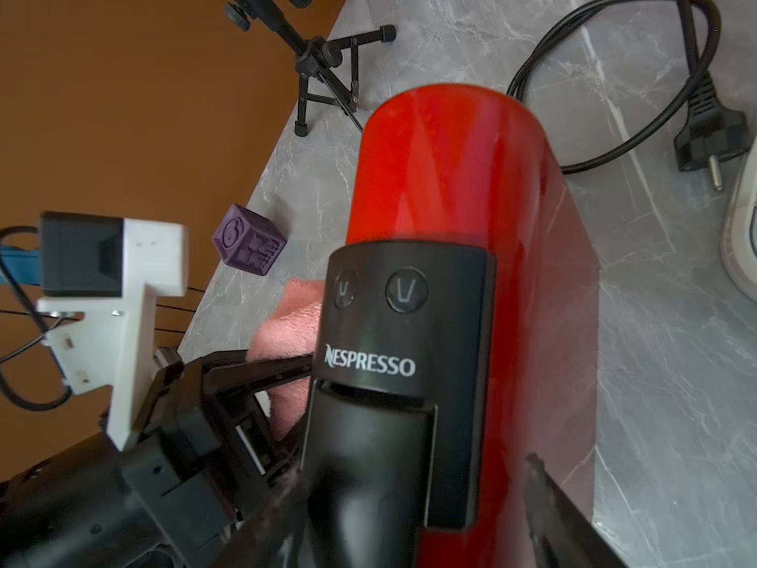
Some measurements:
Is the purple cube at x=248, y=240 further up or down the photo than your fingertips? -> up
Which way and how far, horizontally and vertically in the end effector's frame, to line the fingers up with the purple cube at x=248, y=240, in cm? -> 20.6 left; 4.0 down
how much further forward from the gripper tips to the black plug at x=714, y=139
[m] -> 0.172
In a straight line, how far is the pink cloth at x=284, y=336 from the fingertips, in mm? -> 110
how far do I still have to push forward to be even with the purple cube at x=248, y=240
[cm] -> 32.9
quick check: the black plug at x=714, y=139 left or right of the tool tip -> right
